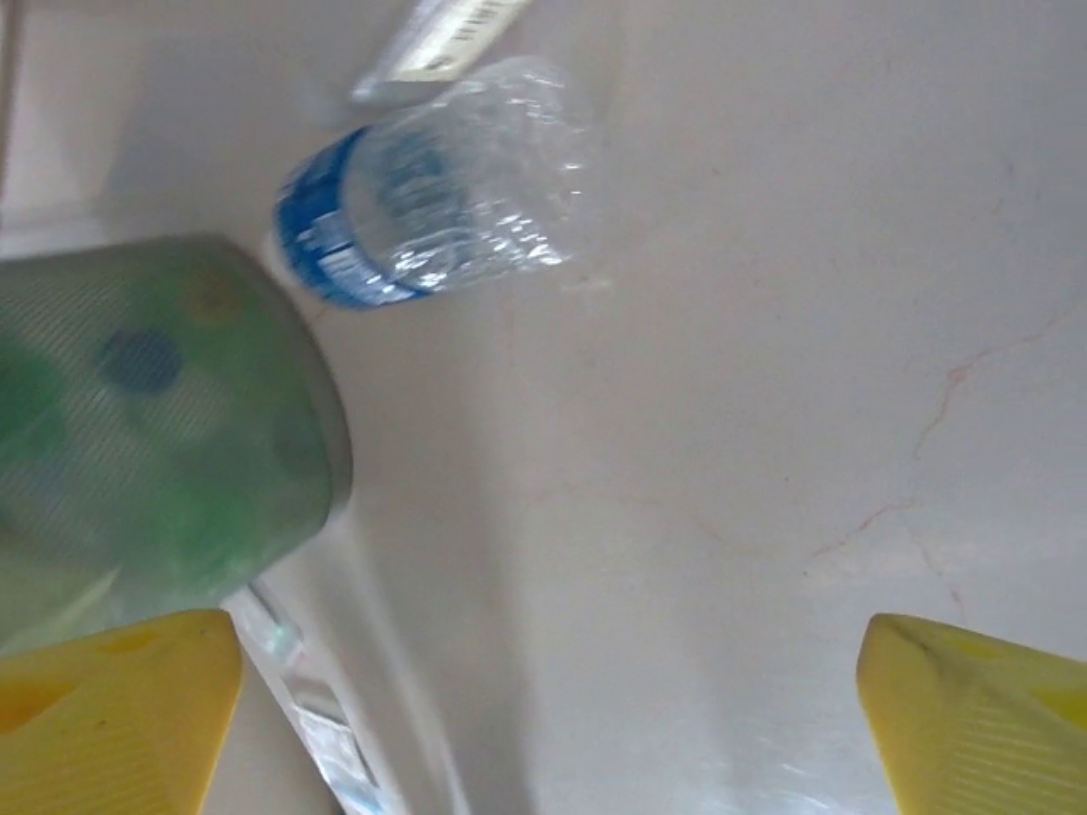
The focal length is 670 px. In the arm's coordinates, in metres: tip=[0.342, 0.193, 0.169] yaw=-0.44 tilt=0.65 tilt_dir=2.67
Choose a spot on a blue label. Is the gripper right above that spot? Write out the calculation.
Blue label: pixel (323, 250)
Going straight down, the gripper lands at: (848, 345)
Offset right in the image ≈ -0.165 m
Offset up in the image ≈ 0.019 m
Image right, in the arm's axes = (cos(yaw), sin(yaw)) = (cos(-0.44), sin(-0.44)) = (0.905, -0.426)
Image up, in the arm's axes = (-sin(yaw), cos(yaw)) = (0.426, 0.905)
Move = offset right × image right + offset up × image up = -0.165 × (0.905, -0.426) + 0.019 × (0.426, 0.905) = (-0.141, 0.087) m
New position = tip + move = (0.342, 0.193) + (-0.141, 0.087) = (0.201, 0.280) m
Distance to move = √((-0.141)² + 0.087²) = 0.166 m
Lined up (within 0.02 m)? 0.166 ≥ 0.02, so no
